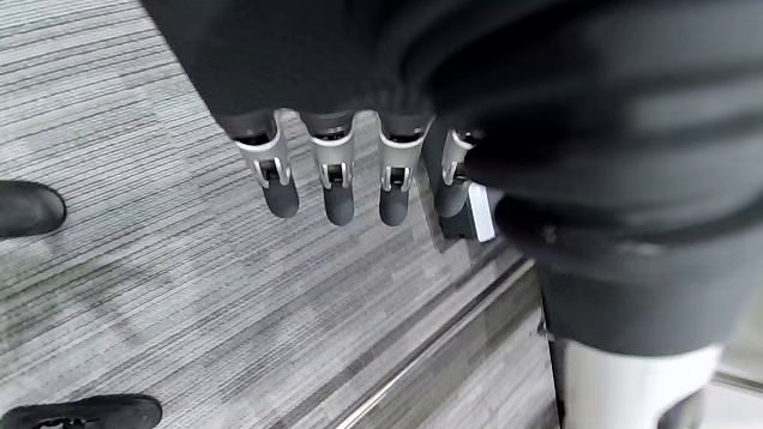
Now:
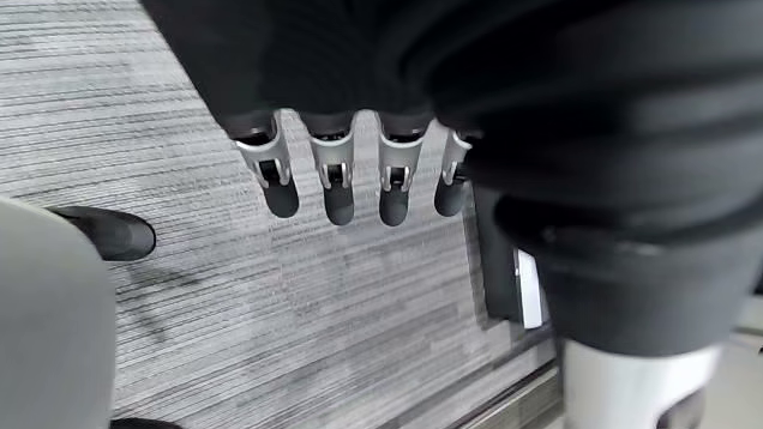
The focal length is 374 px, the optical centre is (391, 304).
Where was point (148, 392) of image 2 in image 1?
[104, 368]
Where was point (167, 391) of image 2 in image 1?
[125, 363]
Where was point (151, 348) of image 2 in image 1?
[95, 323]
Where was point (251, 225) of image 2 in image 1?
[171, 175]
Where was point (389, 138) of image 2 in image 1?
on the gripper
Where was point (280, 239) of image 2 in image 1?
[207, 185]
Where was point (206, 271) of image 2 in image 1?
[133, 233]
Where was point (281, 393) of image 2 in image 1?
[248, 346]
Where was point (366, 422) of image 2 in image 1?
[340, 359]
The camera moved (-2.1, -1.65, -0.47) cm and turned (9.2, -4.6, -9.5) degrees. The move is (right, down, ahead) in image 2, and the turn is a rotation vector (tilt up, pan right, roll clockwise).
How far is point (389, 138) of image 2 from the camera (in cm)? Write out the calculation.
Match in image 1: it moves with the camera, so can't triangulate
Estimated depth ≈ 11.8 cm
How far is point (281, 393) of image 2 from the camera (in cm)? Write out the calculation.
Match in image 1: (248, 346)
Lens distortion: small
Corrected for the turn = (248, 346) rotated by (-9.2, 4.6, 9.5) degrees = (268, 384)
Disparity in x = 268 - 281 = -13 px
Pixels from centre = 268 - 391 = -123 px
Depth = (focal length * move right - pixels from centre * move ahead) / disparity = (374 * (-2.1) - (-123) * (-0.47)) / (-13) = (-785.4 - 57.81) / (-13) = -843.21 / (-13) = 64.9 cm
